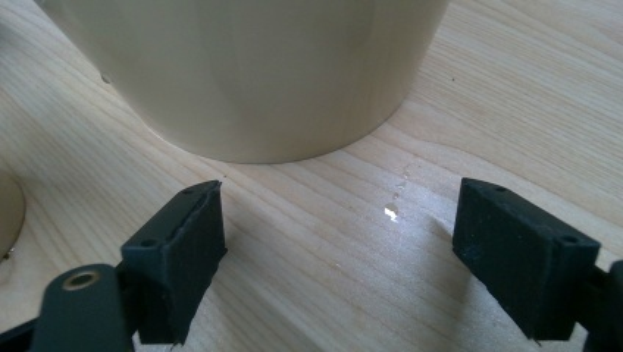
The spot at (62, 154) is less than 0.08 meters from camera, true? no
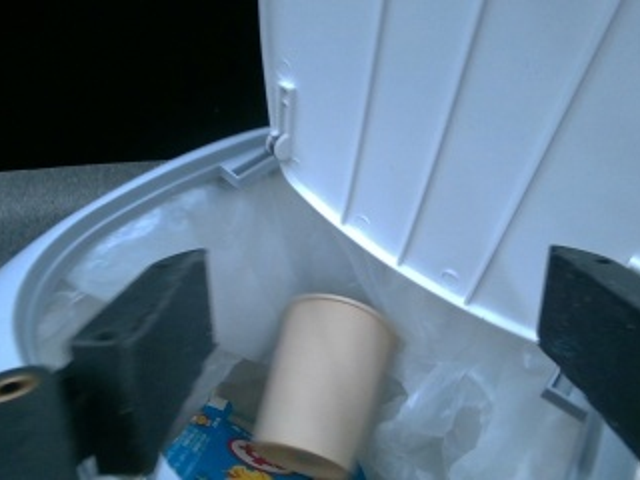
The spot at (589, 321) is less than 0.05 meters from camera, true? no
